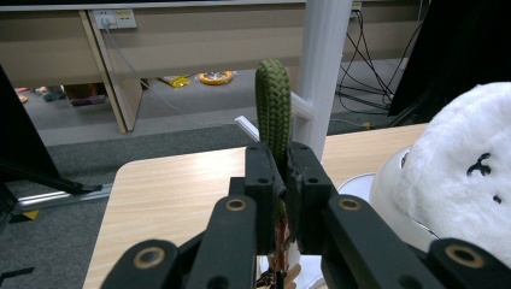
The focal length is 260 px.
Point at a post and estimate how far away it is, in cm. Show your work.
Location: (324, 66)
Endpoints: (299, 74), (335, 80)
Apparent size = √((335 - 299)² + (80 - 74)²) = 36 px
Real size ≈ 1.8 cm
Distance = focal length · real size / apparent size = 260 · 1.8 / 36 = 13.0 cm
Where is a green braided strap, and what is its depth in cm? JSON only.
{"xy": [272, 113], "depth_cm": 9.5}
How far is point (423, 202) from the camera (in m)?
0.197
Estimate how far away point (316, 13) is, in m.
0.114
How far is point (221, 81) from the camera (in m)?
2.159
